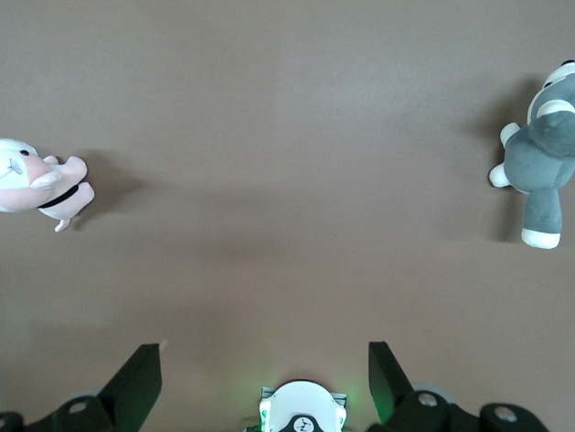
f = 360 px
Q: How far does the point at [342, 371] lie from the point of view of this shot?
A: It's about 752 millimeters away.
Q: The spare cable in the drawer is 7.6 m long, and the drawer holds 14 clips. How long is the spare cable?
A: 7.6 m
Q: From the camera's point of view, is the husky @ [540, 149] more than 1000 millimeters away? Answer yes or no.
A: no
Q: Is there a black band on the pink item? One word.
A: Yes
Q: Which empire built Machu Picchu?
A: The Inca Empire
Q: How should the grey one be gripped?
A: Gently, around its body
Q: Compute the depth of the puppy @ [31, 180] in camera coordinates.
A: About 551 millimeters.
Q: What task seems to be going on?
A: Picking up plush toys
